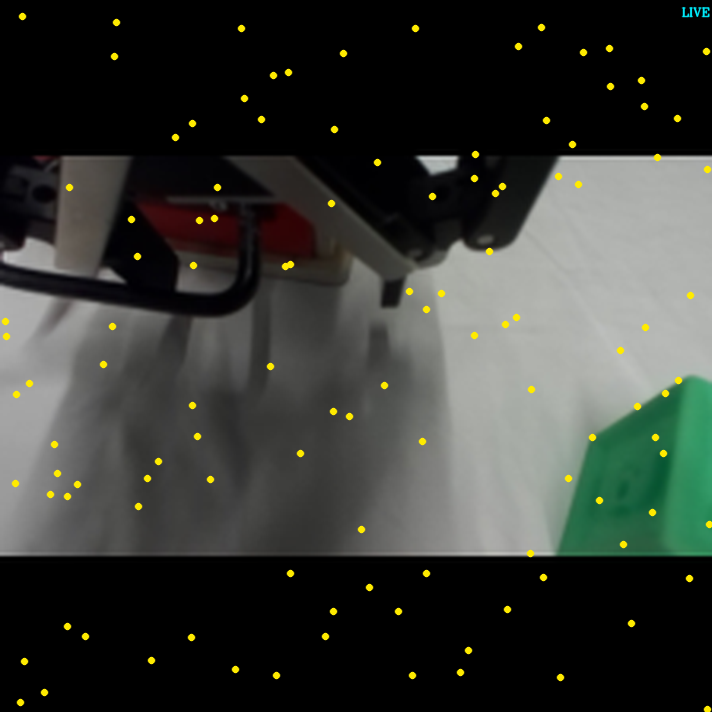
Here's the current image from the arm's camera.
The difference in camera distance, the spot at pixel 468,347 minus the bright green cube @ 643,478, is 6 centimetres.
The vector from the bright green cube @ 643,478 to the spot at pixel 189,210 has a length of 20 centimetres.
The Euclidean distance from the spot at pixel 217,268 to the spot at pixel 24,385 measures 9 centimetres.
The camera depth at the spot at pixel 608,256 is 21 centimetres.
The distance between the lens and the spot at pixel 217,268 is 19 centimetres.
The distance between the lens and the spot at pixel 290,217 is 16 centimetres.
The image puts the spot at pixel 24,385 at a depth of 15 centimetres.
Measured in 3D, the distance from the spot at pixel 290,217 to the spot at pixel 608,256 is 17 centimetres.
